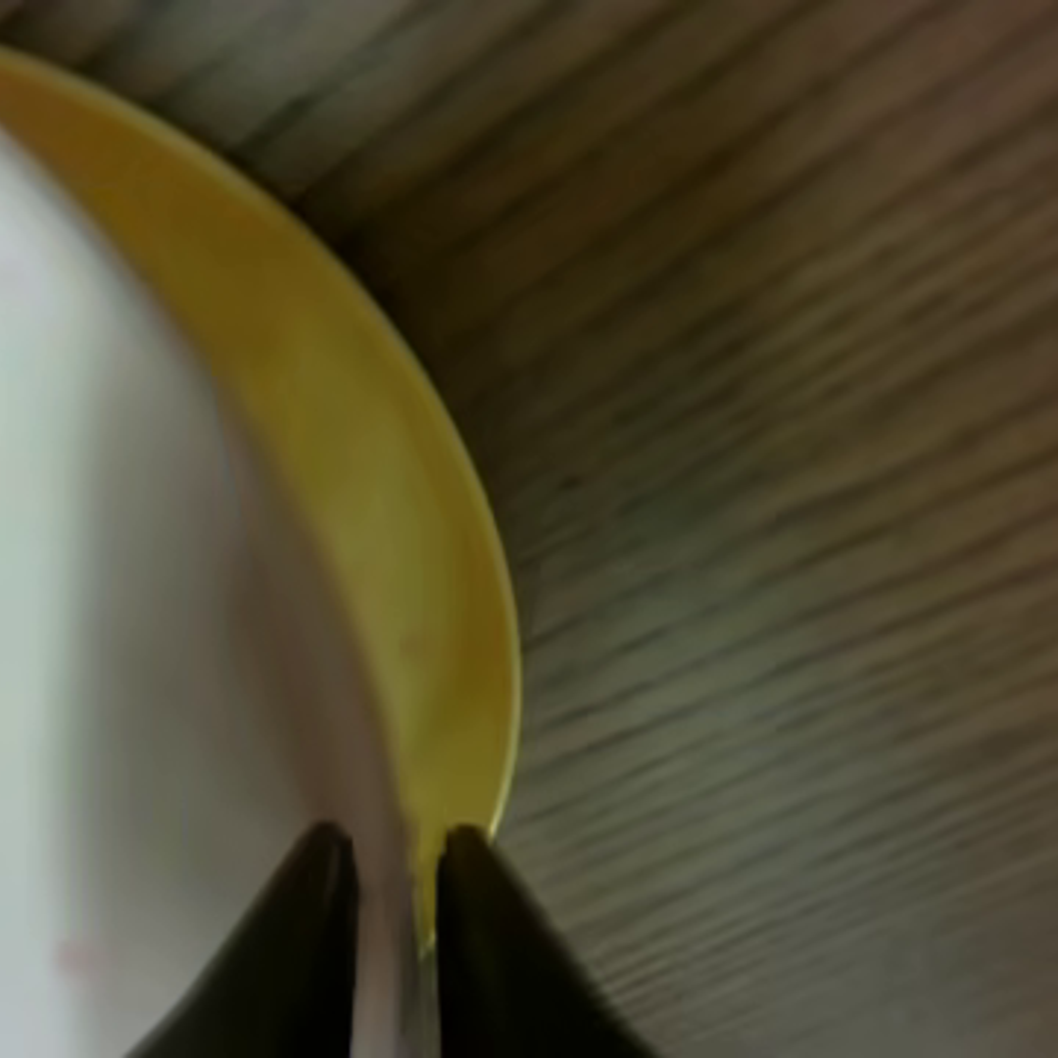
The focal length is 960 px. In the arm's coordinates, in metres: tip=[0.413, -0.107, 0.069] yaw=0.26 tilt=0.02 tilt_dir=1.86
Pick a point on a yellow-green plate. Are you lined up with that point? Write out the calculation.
Yellow-green plate: at (377, 501)
Going straight down, the gripper lands at: (393, 597)
Error right in the image ≈ -0.002 m
Error up in the image ≈ 0.015 m
Image right, in the arm's axes = (cos(yaw), sin(yaw)) = (cos(0.26), sin(0.26)) = (0.966, 0.257)
Image up, in the arm's axes = (-sin(yaw), cos(yaw)) = (-0.257, 0.966)
Move = error right × image right + error up × image up = -0.002 × (0.966, 0.257) + 0.015 × (-0.257, 0.966) = (-0.006, 0.014) m
Goal = tip + move = (0.413, -0.107) + (-0.006, 0.014) = (0.407, -0.093) m
Distance to move = √((-0.006)² + 0.014²) = 0.015 m
Lined up (within 0.02 m)? 0.015 < 0.02, so yes
